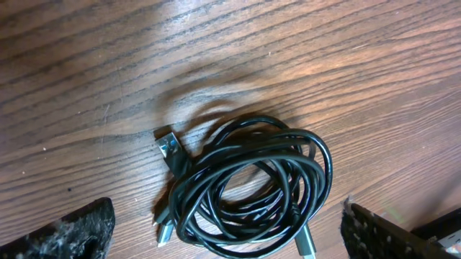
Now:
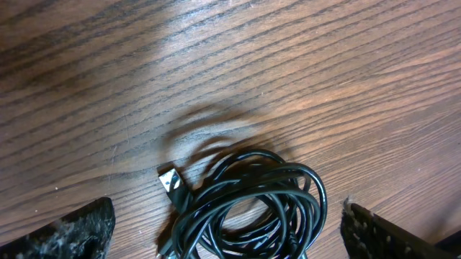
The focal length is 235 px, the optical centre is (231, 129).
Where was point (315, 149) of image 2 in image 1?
[321, 119]
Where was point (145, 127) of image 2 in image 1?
[141, 85]
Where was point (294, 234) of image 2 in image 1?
[296, 205]
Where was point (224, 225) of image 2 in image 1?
[223, 196]
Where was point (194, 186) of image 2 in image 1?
[194, 153]
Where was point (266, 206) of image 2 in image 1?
[268, 177]
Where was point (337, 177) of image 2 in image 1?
[341, 151]
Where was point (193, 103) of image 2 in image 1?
[194, 59]
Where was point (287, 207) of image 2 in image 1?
[290, 178]
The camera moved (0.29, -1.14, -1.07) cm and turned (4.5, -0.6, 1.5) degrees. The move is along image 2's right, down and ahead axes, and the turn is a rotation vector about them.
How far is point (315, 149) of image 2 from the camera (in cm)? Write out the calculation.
Match in image 1: (321, 119)
Lens distortion: small
With the camera's turn undone = (321, 119) rotated by (-4.5, 0.6, -1.5) degrees = (324, 135)
Parallax in y = 135 - 149 = -14 px
Pixels from centre = 135 - 129 = 6 px
Depth = (focal length * move down - pixels from centre * move ahead) / parallax = (235 * (-1.14) - 6 * (-1.07)) / (-14) = (-267.9 - (-6.42)) / (-14) = -261.48 / (-14) = 18.7 cm
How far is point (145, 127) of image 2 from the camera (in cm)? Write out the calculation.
Match in image 1: (141, 85)
Lens distortion: small
With the camera's turn undone = (141, 85) rotated by (-4.5, 0.6, -1.5) degrees = (144, 106)
Parallax in y = 106 - 127 = -21 px
Pixels from centre = 106 - 129 = -23 px
Depth = (focal length * move down - pixels from centre * move ahead) / parallax = (235 * (-1.14) - (-23) * (-1.07)) / (-21) = (-267.9 - 24.61) / (-21) = -292.51 / (-21) = 13.9 cm
